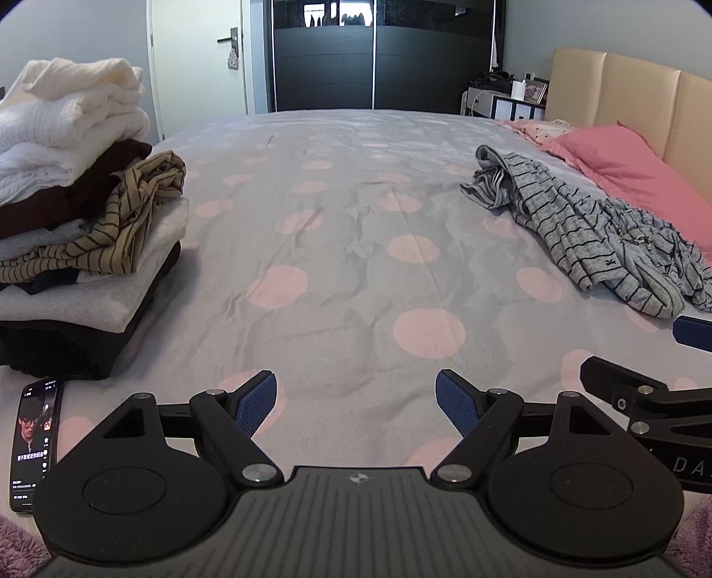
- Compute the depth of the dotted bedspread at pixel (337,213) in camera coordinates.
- Its depth is about 0.517 m.
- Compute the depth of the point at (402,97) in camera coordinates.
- Its depth is about 2.182 m.
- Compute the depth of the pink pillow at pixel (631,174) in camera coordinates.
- Its depth is about 0.675 m.
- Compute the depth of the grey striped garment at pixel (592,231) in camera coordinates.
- Its depth is about 0.395 m.
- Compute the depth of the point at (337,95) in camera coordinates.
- Its depth is about 2.181 m.
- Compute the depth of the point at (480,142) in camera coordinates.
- Its depth is about 1.009 m.
